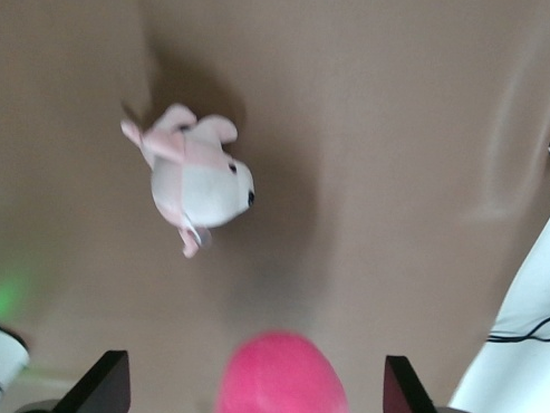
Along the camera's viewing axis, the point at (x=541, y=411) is 1.011 metres out.
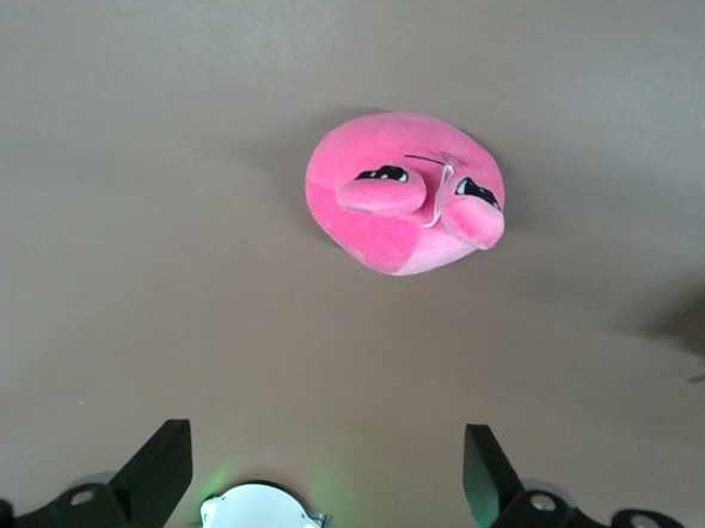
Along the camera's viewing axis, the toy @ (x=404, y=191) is 0.317 metres out.
